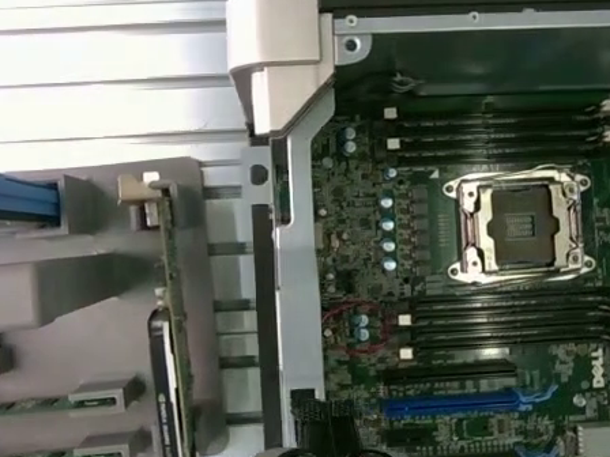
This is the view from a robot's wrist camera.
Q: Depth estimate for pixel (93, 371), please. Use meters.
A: Depth: 0.363 meters.
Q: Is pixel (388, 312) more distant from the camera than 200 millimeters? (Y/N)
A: Y
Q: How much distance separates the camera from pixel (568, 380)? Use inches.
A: Its depth is about 14.4 inches.
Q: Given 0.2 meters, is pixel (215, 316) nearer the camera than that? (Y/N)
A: N
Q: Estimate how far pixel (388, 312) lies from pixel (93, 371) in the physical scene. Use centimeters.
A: Looks like 20.4 centimeters.
